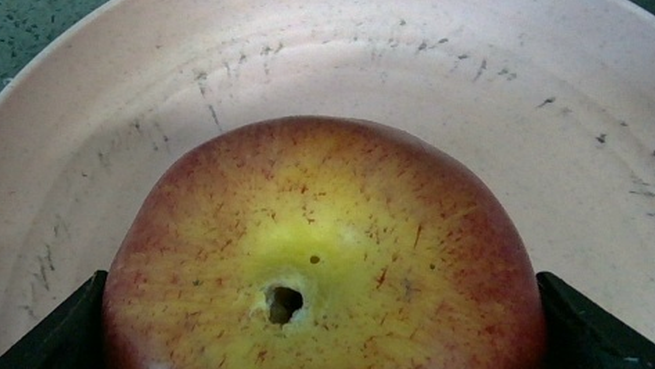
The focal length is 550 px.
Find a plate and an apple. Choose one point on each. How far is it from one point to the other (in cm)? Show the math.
Plate: pixel (562, 92), depth ≈ 16.1 cm
Apple: pixel (326, 329), depth ≈ 7.1 cm
Gap in the image plane ≈ 9.1 cm
Depth gap = 16.1 − 7.1 = 9.0 cm
Total distance = √(gap in the image plane² + depth gap²) = √(9.1² + 9.0²) = 12.8 cm
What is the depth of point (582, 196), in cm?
15.2
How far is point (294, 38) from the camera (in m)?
0.168
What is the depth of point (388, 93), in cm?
16.6
